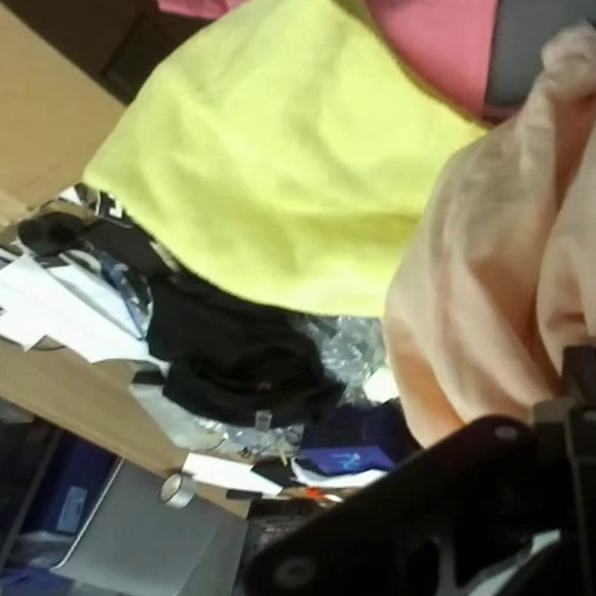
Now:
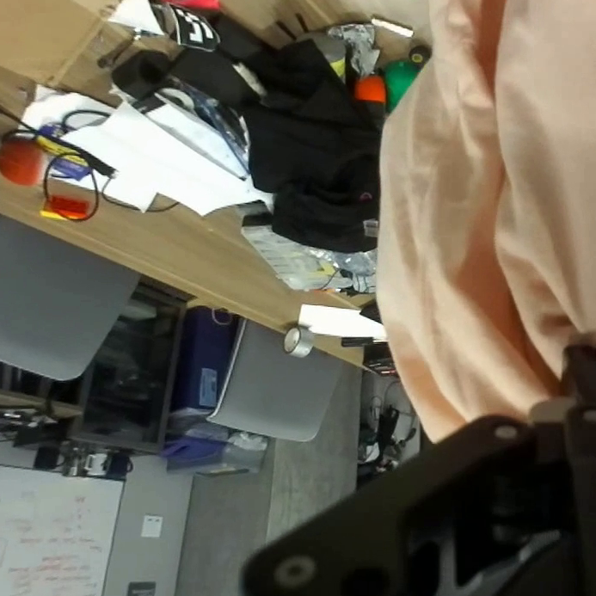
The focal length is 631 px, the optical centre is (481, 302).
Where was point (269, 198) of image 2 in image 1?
[164, 364]
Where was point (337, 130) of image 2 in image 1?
[246, 324]
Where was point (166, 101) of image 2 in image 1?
[70, 263]
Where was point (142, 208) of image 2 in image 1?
[25, 345]
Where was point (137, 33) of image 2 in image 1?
[55, 200]
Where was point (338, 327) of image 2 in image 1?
[226, 479]
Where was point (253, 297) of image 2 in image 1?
[135, 438]
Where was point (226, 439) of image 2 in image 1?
[75, 579]
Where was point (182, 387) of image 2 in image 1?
[41, 507]
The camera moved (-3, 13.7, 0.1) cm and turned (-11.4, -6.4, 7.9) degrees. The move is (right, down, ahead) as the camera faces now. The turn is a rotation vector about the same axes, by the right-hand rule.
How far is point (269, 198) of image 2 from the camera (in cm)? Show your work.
Match in image 1: (164, 364)
Lens distortion: small
Without the rotation = (164, 364) rotated by (11.4, 6.4, -7.9) degrees = (252, 274)
Parallax in y = 274 - 198 = 76 px
Pixels from centre = 274 - 302 = -28 px
Depth = (focal length · move down - pixels from centre · move ahead) / parallax = (631 · 13.7 - (-28) · 0.1) / 76 = (8644.7 - (-2.8)) / 76 = 8647.5 / 76 = 113.8 cm
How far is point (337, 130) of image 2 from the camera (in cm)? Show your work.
Match in image 1: (246, 324)
Lens distortion: small
Without the rotation = (246, 324) rotated by (11.4, 6.4, -7.9) degrees = (318, 226)
Parallax in y = 226 - 130 = 96 px
Pixels from centre = 226 - 302 = -76 px
Depth = (focal length · move down - pixels from centre · move ahead) / parallax = (631 · 13.7 - (-76) · 0.1) / 96 = (8644.7 - (-7.6)) / 96 = 8652.3 / 96 = 90.1 cm
